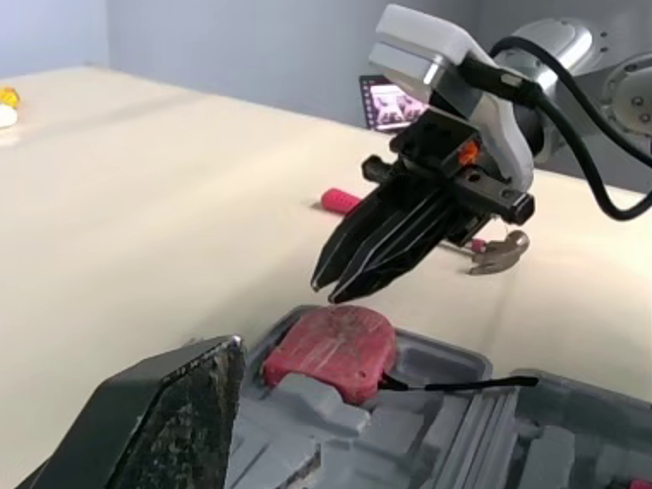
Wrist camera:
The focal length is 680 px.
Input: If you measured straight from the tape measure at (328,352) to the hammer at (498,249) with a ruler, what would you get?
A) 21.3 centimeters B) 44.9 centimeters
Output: A) 21.3 centimeters
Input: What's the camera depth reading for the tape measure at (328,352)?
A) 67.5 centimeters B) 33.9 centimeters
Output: B) 33.9 centimeters
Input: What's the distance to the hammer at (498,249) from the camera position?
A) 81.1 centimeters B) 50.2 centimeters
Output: B) 50.2 centimeters
